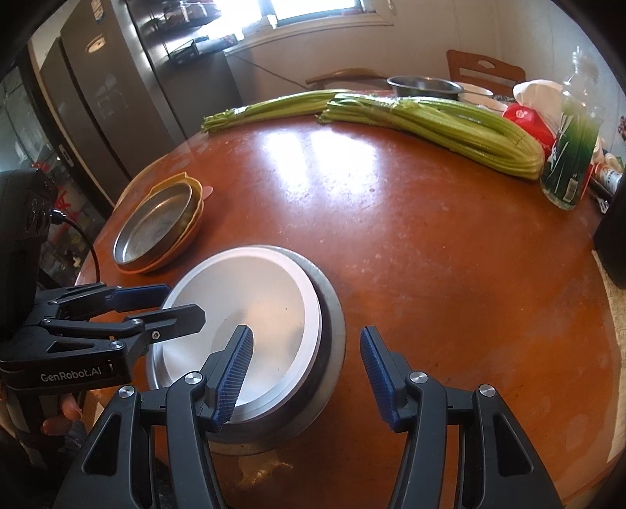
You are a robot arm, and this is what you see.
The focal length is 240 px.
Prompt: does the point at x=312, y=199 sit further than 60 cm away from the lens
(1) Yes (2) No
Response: 2

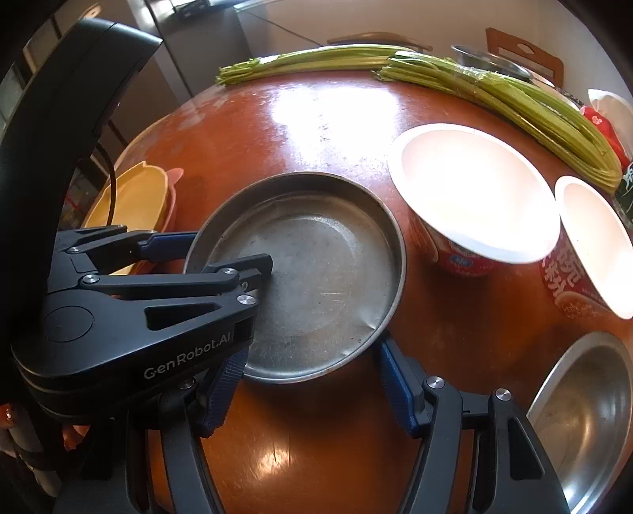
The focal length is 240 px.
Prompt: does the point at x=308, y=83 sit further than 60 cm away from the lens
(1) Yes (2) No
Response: 2

